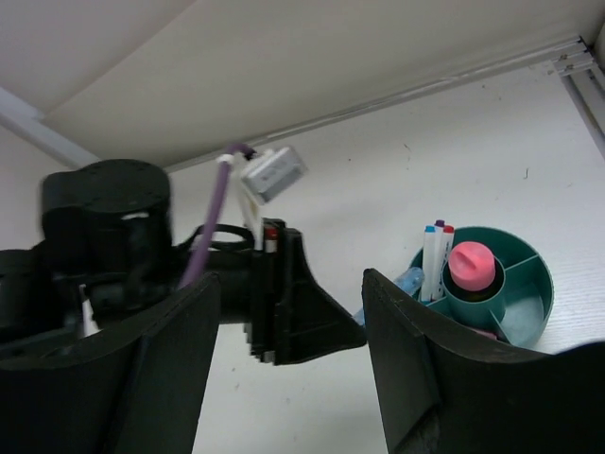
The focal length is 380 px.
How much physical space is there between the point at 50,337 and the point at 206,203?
622 mm

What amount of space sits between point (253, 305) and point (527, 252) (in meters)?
0.314

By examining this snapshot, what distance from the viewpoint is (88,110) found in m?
0.871

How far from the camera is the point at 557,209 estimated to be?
0.503 m

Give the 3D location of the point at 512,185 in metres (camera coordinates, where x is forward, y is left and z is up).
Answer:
(0.547, -0.307, 0.065)

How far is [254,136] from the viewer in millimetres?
902

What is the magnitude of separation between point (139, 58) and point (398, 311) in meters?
0.785

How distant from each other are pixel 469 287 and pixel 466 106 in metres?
0.421

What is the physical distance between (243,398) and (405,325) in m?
0.524

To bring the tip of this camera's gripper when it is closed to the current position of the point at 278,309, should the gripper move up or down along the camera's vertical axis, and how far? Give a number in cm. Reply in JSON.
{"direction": "down", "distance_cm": 3.7}

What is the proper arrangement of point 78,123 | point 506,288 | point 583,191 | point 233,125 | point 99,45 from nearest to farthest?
point 506,288 < point 583,191 < point 99,45 < point 233,125 < point 78,123

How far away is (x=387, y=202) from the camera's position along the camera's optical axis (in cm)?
62.3

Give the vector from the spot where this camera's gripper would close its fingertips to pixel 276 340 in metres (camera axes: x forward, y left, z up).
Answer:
(0.118, 0.015, -0.060)

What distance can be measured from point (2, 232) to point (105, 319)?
79.2cm

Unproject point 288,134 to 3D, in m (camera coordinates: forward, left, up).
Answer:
(0.826, 0.035, 0.210)

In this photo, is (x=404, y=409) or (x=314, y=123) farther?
(x=314, y=123)

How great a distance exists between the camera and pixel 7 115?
34.69 inches

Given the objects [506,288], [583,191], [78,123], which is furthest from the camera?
[78,123]

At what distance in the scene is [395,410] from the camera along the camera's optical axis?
97 millimetres

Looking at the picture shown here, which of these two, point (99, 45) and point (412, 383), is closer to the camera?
point (412, 383)

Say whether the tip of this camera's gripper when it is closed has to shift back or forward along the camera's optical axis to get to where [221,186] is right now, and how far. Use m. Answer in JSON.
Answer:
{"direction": "forward", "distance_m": 0.082}

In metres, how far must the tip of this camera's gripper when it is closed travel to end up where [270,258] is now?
0.111

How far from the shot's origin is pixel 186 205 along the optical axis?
847 millimetres

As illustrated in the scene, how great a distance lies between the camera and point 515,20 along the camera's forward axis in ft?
2.077

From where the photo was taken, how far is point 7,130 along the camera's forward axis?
872 millimetres

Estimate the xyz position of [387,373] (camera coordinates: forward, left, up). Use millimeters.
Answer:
(106, -23, -41)
